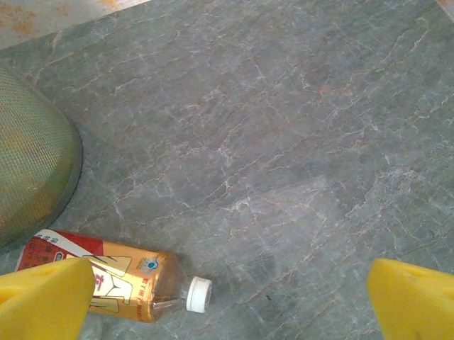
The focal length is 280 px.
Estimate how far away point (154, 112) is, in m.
0.38
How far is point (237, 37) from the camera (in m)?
0.41
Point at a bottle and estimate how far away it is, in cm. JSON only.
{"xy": [140, 283], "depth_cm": 24.4}
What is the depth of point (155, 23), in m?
0.43
